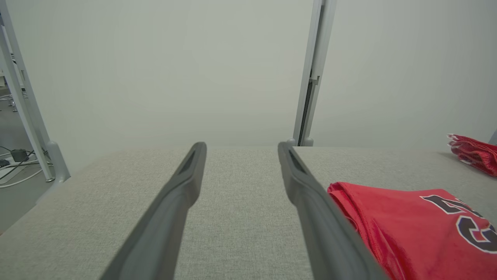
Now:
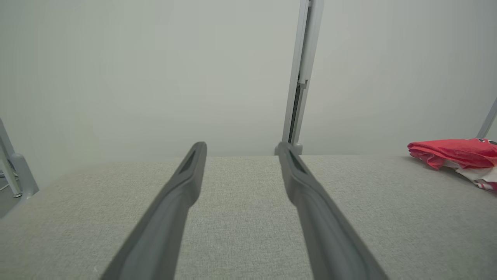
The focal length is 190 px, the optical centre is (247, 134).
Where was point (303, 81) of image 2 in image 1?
[315, 78]
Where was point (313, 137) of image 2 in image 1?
[324, 132]
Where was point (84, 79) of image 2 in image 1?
[114, 75]
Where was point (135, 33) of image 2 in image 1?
[160, 33]
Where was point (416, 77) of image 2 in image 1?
[429, 74]
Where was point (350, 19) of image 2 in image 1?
[362, 17]
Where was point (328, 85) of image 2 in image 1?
[340, 82]
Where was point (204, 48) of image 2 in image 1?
[222, 46]
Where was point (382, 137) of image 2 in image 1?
[393, 133]
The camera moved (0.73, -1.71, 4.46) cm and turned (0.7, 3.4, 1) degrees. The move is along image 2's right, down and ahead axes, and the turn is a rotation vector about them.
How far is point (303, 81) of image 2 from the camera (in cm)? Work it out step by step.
Same point in image 1: (315, 78)
Lens distortion: small
With the camera's turn undone = (315, 78) rotated by (-0.7, -3.4, -1) degrees = (301, 80)
Disparity in x = 301 − 303 = -2 px, too small to triangulate
Depth by eye ≈ 72.6 cm
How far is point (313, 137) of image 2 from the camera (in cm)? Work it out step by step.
Same point in image 1: (324, 132)
Lens distortion: small
With the camera's turn undone = (324, 132) rotated by (-0.7, -3.4, -1) degrees = (311, 133)
Disparity in y = 133 − 137 = -4 px, too small to triangulate
Depth by eye ≈ 83.0 cm
